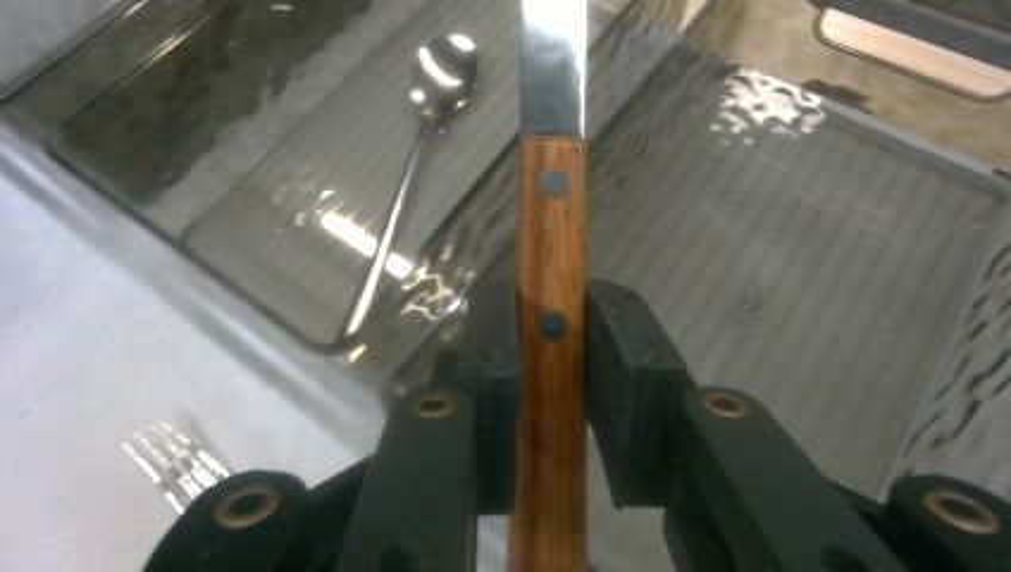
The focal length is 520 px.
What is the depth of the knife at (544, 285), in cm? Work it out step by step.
Physical span ≈ 1.2 cm
Edges: (518, 285), (585, 285)
Apparent span = 585 − 518 = 67 px
Depth = focal length × physical span ÷ apparent span = 520 × 1.2 ÷ 67 = 9.3 cm
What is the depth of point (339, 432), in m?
0.216
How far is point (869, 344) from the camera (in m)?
0.217
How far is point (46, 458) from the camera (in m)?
0.219
